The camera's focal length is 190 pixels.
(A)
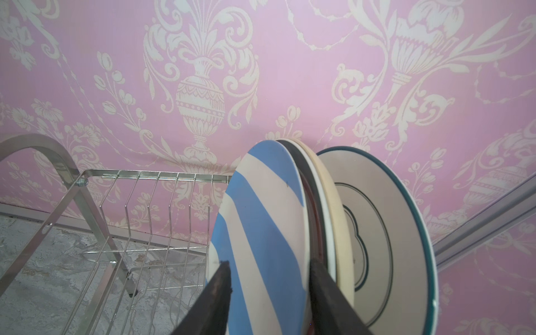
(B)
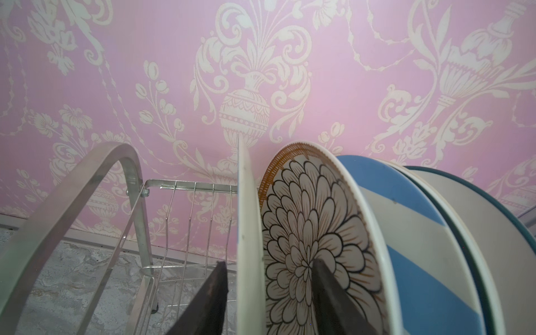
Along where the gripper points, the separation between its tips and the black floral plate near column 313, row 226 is 4.6 centimetres.
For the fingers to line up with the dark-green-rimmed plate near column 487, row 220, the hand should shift 17.3 centimetres right.
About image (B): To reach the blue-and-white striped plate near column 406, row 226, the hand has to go right.
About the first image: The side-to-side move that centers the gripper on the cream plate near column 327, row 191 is 3.5 centimetres right.
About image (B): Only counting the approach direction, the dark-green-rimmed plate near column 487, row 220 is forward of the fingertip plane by 4.9 centimetres.
